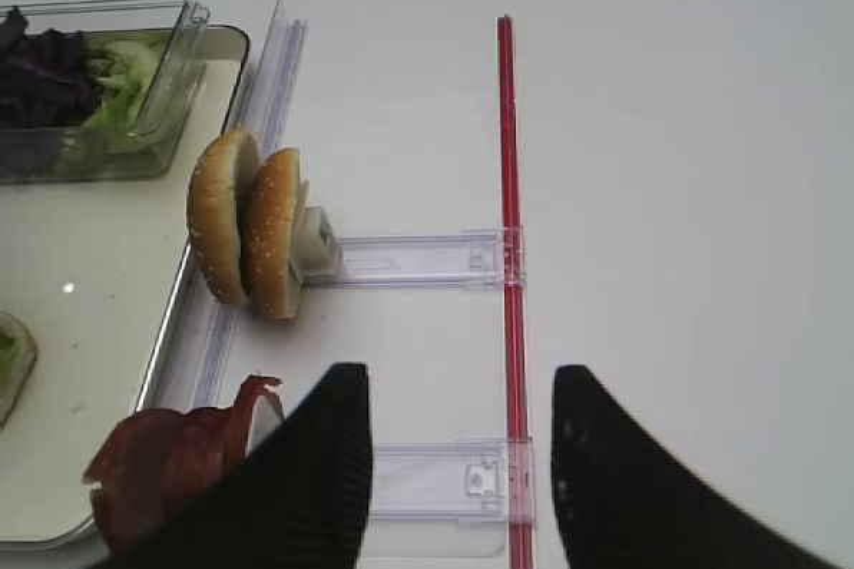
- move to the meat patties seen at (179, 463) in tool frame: 10.6 cm to the left; 11.4 cm down; 11.1 cm forward
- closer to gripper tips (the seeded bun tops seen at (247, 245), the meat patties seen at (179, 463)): meat patties
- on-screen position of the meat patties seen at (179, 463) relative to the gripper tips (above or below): below
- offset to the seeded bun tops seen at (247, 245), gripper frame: 10.2 cm to the left; 6.6 cm down; 20.7 cm forward
